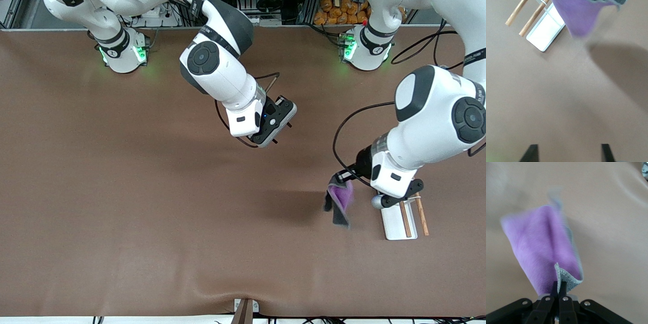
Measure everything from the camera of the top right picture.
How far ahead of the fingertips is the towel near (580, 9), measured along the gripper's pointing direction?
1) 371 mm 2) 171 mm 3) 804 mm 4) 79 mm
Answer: 2) 171 mm
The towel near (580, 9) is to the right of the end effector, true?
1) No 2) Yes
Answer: 2) Yes
